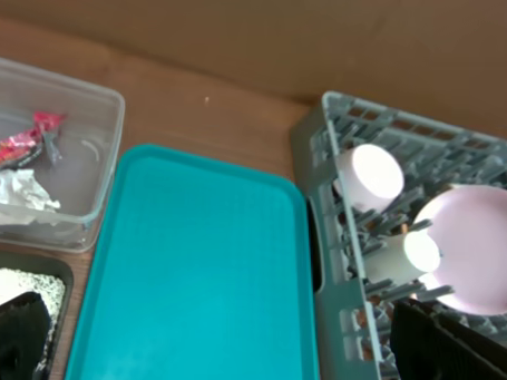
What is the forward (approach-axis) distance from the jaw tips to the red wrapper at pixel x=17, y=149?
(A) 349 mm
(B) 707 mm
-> A
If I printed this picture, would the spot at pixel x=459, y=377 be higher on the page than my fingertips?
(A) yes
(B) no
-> B
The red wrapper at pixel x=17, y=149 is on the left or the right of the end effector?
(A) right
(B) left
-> B
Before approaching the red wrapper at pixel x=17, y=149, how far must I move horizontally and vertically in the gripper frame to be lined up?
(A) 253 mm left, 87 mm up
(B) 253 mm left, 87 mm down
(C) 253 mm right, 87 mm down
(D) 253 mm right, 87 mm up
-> B
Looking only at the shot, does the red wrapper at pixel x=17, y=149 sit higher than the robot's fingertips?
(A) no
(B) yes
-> B
